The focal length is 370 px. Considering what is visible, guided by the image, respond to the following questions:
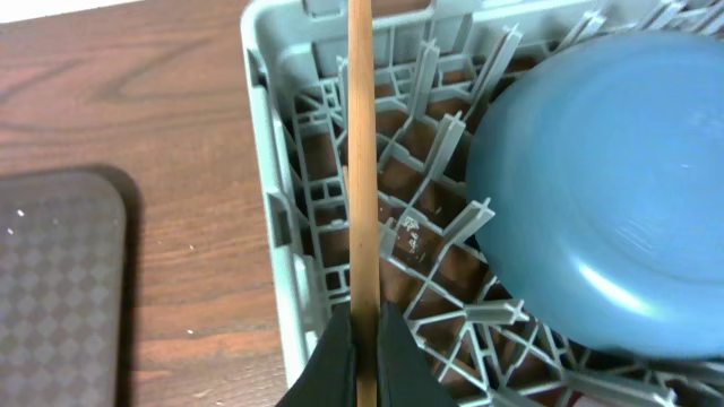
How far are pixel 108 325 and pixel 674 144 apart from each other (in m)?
0.373

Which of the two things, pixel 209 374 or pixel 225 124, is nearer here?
pixel 209 374

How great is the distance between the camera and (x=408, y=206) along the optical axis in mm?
267

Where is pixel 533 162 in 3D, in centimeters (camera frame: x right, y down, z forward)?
(9.3, -2.1, 19.5)

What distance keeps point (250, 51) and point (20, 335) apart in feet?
0.867

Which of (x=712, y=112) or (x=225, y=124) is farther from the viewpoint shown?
(x=225, y=124)

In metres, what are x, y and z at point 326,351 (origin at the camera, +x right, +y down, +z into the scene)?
(-0.006, 0.029, 0.072)

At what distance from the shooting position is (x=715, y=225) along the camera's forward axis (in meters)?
0.175

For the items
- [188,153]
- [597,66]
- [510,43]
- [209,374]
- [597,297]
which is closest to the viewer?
[597,297]

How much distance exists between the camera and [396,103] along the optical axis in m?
0.300

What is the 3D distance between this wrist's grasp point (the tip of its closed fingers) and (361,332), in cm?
1.0

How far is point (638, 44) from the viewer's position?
0.666 feet

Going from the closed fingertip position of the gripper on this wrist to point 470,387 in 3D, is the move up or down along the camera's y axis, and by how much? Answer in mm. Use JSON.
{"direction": "down", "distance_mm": 88}

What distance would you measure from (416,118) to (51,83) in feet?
1.091

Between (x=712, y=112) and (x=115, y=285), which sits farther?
(x=115, y=285)

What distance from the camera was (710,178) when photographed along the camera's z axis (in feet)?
0.592

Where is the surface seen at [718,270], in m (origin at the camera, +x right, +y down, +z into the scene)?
(0.170, 0.033, 0.171)

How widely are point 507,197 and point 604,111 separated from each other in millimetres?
67

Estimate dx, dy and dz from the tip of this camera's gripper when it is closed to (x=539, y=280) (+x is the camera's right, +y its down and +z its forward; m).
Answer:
(0.097, 0.008, 0.101)

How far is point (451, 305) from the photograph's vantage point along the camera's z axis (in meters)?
0.258

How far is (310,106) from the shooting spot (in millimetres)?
302

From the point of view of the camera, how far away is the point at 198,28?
34.7 centimetres

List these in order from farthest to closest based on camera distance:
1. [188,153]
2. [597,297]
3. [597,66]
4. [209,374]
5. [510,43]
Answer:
[188,153] > [209,374] > [510,43] > [597,66] > [597,297]

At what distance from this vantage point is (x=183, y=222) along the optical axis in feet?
0.955

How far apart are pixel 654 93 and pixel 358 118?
0.187 metres

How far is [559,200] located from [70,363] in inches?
13.24

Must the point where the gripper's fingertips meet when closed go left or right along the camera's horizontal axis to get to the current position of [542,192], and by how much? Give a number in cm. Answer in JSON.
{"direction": "right", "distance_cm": 9.6}
